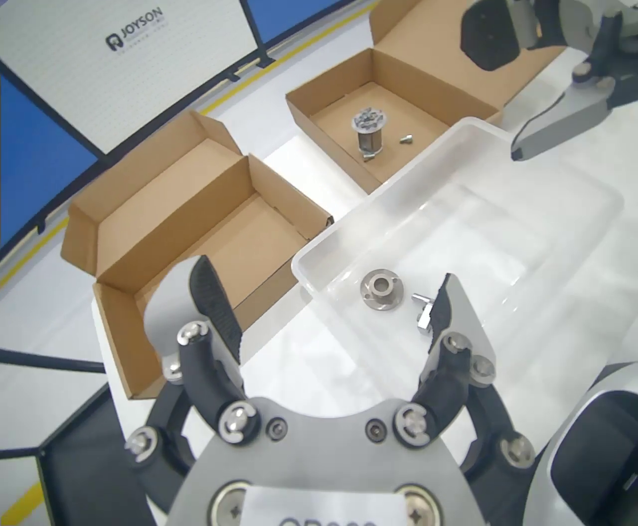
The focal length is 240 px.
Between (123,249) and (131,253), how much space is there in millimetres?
17

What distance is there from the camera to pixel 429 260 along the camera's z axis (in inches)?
12.72

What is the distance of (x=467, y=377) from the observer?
0.072m

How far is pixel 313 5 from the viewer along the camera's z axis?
5.626ft

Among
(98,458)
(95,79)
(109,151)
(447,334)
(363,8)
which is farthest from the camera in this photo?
(363,8)

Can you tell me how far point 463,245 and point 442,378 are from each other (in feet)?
0.996

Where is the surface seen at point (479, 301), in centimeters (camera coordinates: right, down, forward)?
(20.1, 4.4, 28.8)

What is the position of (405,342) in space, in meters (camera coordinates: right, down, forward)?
(0.110, 0.094, 0.288)

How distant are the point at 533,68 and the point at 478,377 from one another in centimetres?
45.0

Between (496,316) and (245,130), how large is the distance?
163.0 centimetres

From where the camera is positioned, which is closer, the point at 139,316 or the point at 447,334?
the point at 447,334

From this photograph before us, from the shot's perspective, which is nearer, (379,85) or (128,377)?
(128,377)

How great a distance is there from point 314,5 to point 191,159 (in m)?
2.226

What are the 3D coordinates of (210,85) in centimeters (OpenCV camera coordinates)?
(-73.8, -125.6, 160.6)

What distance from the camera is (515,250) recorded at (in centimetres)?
30.4

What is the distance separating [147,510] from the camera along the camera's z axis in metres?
0.382

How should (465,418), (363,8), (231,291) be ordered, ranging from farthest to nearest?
(363,8), (231,291), (465,418)

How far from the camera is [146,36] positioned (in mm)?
1226

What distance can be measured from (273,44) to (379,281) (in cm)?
225.9

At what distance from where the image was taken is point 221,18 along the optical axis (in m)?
1.417

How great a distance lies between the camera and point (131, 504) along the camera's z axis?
39.4 centimetres

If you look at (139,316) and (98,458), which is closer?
(139,316)

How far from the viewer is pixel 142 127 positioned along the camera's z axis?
1.498m
